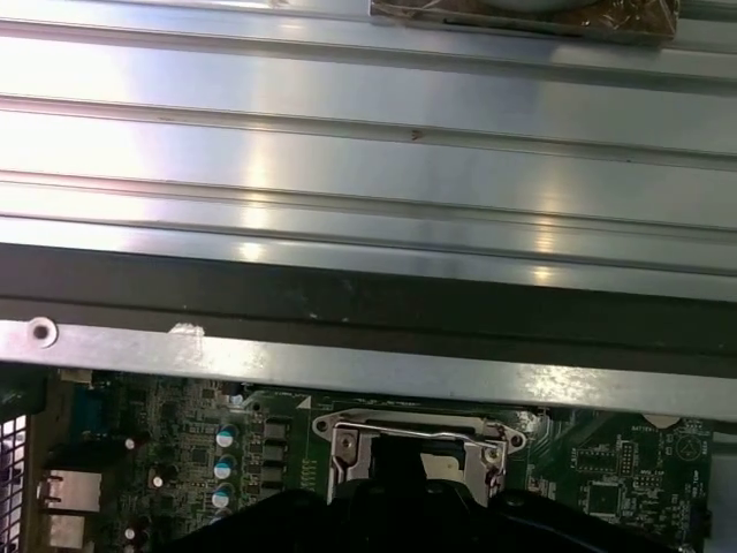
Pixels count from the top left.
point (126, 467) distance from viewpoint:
21.3cm
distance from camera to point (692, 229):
24.6cm
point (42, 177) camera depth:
24.1cm
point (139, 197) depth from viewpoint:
24.6cm
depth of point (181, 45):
23.9cm
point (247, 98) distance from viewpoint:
24.1cm
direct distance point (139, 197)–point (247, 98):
7.9cm
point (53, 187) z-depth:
24.1cm
